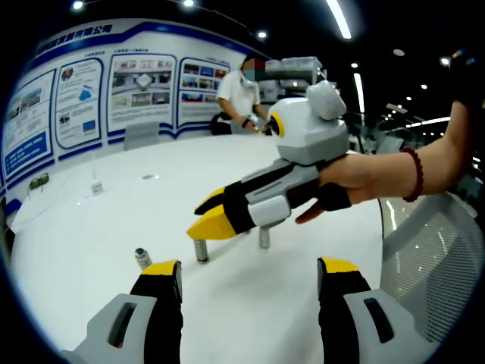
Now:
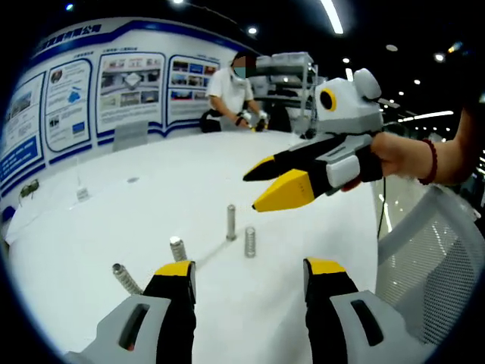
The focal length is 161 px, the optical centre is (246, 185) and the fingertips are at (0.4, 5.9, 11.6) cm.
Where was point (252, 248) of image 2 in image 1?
[267, 240]
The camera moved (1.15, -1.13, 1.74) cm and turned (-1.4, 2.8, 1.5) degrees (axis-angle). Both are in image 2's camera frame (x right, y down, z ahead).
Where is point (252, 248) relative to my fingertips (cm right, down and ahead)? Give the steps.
Same point in image 1: (267, 240)
Lens distortion: small
With the camera's turn undone = (267, 240) rotated by (1.4, -2.8, -1.5) degrees = (260, 235)
Shift in y = 235 − 248 = -13 px
Pixels from centre = 235 − 185 = 50 px
Depth = (focal length × move down − pixels from centre × move ahead) ÷ shift = (161 × (-1.13) − 50 × 1.74) ÷ (-13) = (-181.93 − 87) ÷ (-13) = -268.93 ÷ (-13) = 20.7 cm
Right of the camera ≈ 0.9 cm
Down from the camera ≈ 8.5 cm
Offset = (right, down, depth) − fingertips = (0.9, 8.5, 20.7) − (0.4, 5.9, 11.6) = (0.5, 2.6, 9.1) cm
Would the fingertips close on that exact spot? no
